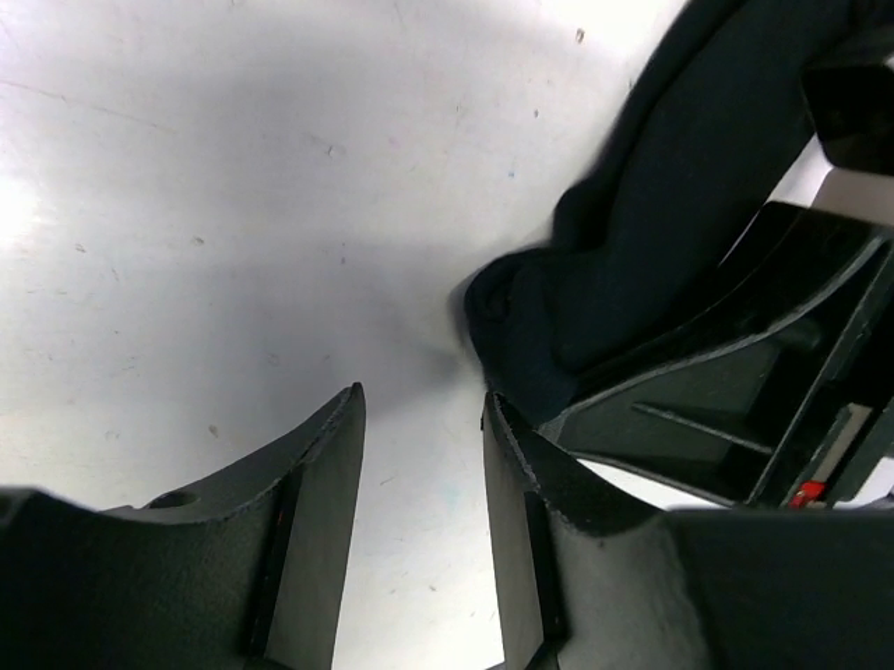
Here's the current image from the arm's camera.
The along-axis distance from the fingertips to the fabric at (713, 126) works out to 0.090 m.
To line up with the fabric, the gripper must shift right.
